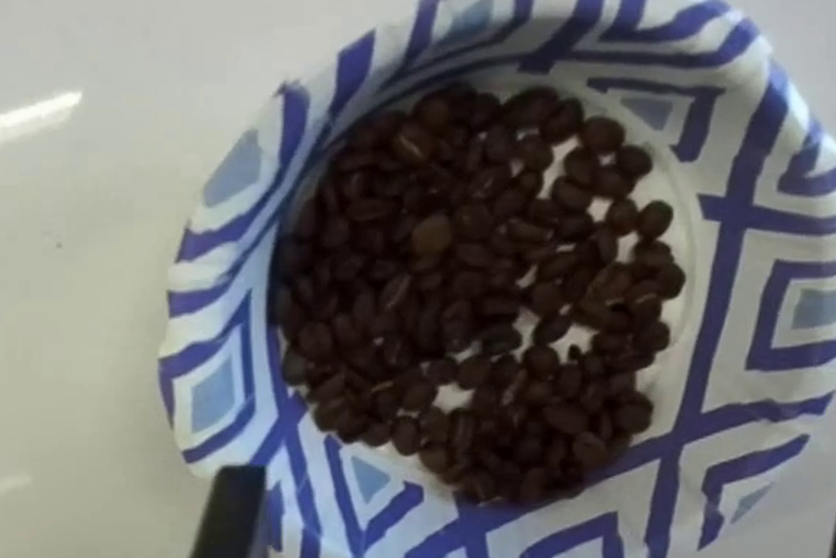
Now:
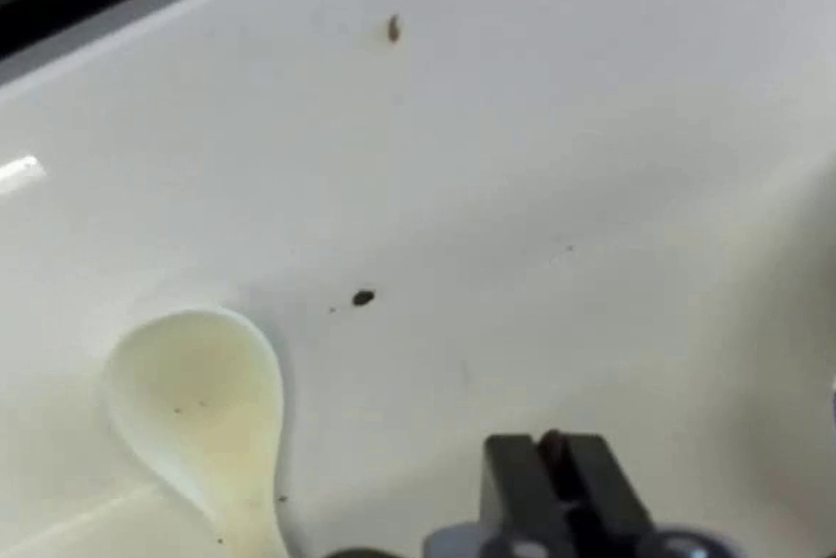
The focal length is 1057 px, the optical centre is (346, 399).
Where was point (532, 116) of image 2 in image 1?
[3, 112]
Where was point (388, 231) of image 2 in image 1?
out of view
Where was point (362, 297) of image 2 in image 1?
out of view
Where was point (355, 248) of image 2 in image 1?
out of view
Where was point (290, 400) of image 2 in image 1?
out of view
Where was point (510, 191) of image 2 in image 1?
out of view
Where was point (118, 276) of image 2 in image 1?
out of view
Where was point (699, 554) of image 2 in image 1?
on the gripper
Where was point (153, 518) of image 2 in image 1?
out of view
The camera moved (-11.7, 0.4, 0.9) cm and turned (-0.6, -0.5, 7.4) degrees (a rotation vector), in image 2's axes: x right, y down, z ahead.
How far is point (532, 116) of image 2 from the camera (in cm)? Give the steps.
Match in image 1: (3, 112)
Lens distortion: small
Without the rotation = (3, 112) rotated by (0.6, 0.5, -7.4) degrees = (-23, 147)
Shift in x = -23 − 532 = -555 px
Pixels from centre = -23 − 346 = -369 px
Depth = (focal length × move right − pixels from centre × move ahead) / shift = (1057 × (-11.7) − (-369) × 0.9) / (-555) = (-12366.9 − (-332.1)) / (-555) = -12034.8 / (-555) = 21.7 cm
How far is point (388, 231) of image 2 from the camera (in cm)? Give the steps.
Match in image 1: out of view, so can't triangulate
Depth by eye ≈ 22.4 cm
